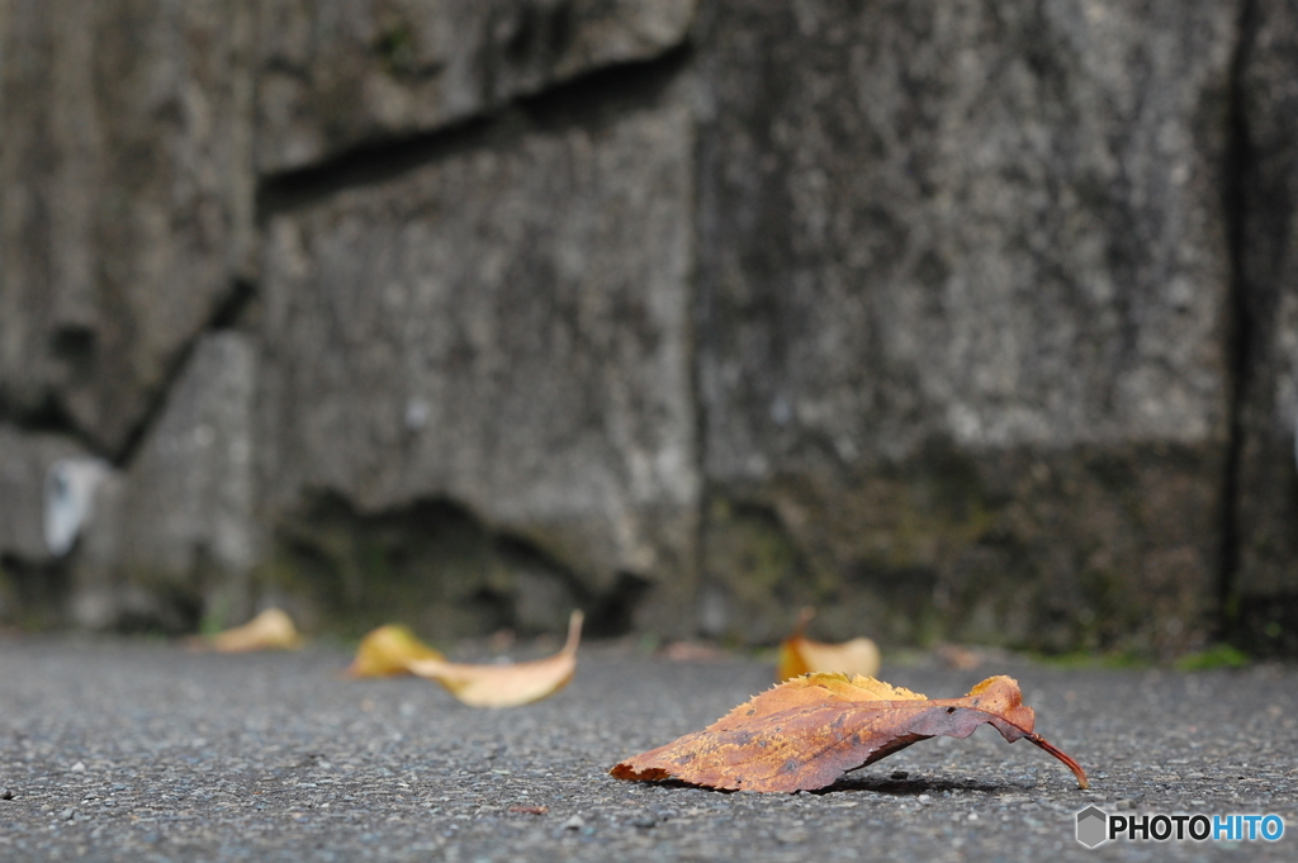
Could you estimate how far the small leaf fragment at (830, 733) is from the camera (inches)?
Around 15.6 inches
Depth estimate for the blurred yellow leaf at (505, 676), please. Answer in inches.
Around 21.7 inches
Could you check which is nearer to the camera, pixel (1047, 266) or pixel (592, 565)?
Pixel (1047, 266)
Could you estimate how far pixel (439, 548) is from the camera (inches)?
Around 30.5 inches
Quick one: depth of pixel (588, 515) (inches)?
Around 28.0 inches
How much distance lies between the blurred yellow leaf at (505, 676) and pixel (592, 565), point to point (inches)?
Around 6.4 inches
